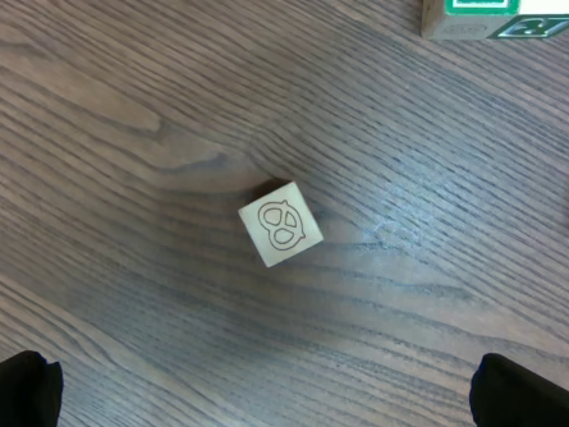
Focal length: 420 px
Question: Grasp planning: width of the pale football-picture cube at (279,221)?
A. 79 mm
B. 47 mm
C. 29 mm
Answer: C. 29 mm

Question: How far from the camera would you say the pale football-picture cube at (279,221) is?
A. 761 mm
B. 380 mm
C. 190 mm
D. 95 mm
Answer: C. 190 mm

